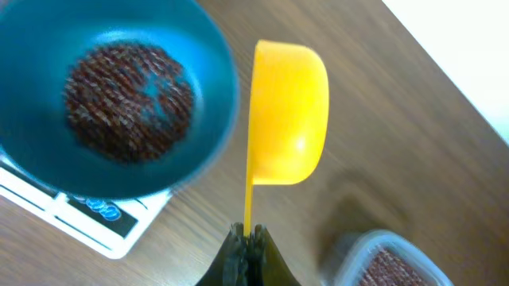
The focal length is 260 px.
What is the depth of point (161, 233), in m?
0.284
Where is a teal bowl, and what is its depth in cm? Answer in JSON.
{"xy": [52, 28], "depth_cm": 19.8}
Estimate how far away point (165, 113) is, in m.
0.250
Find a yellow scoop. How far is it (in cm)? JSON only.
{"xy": [289, 108], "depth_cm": 9.7}
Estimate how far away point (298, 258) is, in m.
0.333
